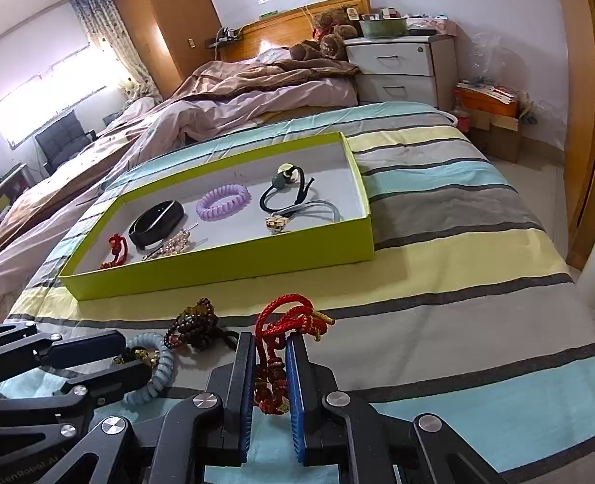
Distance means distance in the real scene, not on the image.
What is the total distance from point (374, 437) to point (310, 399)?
0.072 feet

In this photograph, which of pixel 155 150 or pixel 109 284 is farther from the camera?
pixel 155 150

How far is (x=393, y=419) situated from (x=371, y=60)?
133.3cm

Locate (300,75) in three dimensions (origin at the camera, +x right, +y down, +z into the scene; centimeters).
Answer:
(2.6, -69.9, 111.5)

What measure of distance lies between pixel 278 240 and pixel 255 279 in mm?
38

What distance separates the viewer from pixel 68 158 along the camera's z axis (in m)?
1.942

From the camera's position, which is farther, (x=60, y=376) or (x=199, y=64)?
(x=199, y=64)

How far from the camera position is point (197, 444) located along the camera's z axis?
0.058 meters

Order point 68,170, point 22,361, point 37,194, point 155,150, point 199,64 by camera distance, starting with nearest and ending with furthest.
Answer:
point 22,361 → point 155,150 → point 37,194 → point 68,170 → point 199,64

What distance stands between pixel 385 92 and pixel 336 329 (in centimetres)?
127.3

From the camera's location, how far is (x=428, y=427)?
2.44 inches

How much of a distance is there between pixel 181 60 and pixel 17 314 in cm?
244.3

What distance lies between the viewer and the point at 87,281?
0.209 metres

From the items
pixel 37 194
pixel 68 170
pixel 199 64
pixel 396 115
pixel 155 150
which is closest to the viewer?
pixel 396 115

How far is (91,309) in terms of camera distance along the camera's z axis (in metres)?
0.219

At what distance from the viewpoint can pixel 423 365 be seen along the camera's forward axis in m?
0.126

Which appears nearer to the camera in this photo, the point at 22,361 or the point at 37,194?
the point at 22,361

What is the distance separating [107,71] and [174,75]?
866 millimetres

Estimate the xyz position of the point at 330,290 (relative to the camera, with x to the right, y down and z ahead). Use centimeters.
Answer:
(2.0, 2.9, 17.7)

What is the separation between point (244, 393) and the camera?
80 millimetres

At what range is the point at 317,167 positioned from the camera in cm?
29.8

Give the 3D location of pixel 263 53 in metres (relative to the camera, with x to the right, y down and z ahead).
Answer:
(-0.200, -1.317, 1.765)

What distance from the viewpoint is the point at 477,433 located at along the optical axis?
92 millimetres
